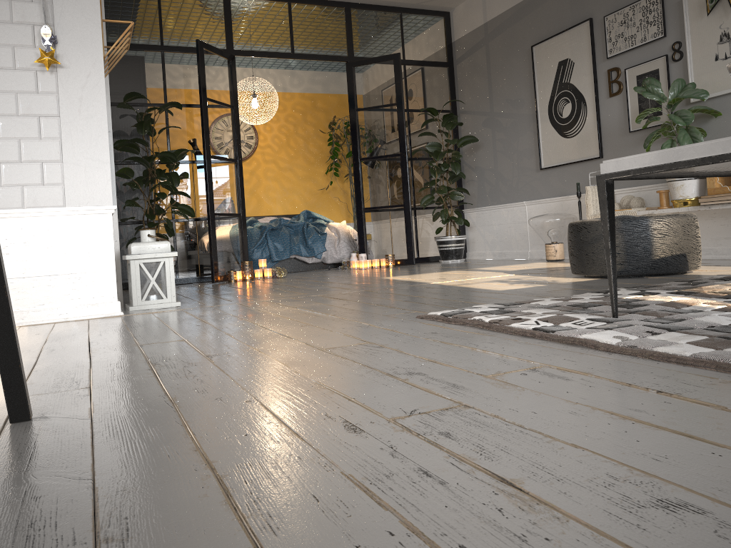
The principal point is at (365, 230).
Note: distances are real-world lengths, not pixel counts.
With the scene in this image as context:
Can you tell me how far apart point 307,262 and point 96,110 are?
4029 mm

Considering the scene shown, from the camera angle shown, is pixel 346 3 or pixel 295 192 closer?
pixel 346 3

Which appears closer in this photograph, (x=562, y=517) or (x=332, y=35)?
(x=562, y=517)

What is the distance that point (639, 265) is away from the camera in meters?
3.46

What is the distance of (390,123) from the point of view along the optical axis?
272 inches

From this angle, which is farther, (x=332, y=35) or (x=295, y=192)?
(x=295, y=192)

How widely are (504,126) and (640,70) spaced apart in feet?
6.11

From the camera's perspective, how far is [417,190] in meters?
7.37

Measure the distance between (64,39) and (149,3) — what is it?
3.19m

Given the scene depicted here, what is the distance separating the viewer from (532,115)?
635 cm

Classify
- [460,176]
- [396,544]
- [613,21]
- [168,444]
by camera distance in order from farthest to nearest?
[460,176]
[613,21]
[168,444]
[396,544]

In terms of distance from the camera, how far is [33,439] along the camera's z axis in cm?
113

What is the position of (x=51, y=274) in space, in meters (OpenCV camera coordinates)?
(-1.64, 0.23, 3.30)

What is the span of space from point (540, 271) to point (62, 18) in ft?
11.2

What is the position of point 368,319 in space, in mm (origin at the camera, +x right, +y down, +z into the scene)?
(13, 348, 2484)

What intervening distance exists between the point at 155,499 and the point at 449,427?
462mm

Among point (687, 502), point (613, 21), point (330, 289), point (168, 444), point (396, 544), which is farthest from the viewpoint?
point (613, 21)

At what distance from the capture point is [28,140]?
326 centimetres

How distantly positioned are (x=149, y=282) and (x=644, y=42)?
4150mm

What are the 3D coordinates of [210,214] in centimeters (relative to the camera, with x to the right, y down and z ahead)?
(-146, -15, 595)

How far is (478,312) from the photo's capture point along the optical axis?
90.2 inches

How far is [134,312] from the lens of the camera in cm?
347

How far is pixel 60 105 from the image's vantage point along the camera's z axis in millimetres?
3325
